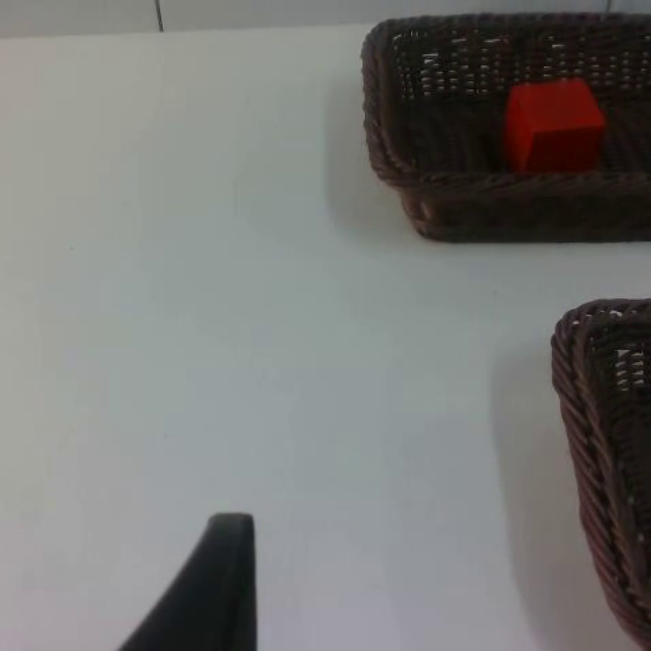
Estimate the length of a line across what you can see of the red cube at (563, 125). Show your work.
Actual size ≈ 6.5 cm
Opposite edges: (505, 125), (605, 125)
Size in pixels = 605 - 505 = 100 px
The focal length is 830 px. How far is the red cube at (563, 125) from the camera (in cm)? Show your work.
Depth = focal length × actual size / size in pixels = 830 × 6.5 / 100 = 54.0 cm
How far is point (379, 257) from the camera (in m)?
0.559
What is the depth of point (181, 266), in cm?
55.9
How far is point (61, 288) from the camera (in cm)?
55.0
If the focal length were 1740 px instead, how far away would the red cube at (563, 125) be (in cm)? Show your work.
Depth = focal length × actual size / size in pixels = 1740 × 6.5 / 100 = 113.1 cm
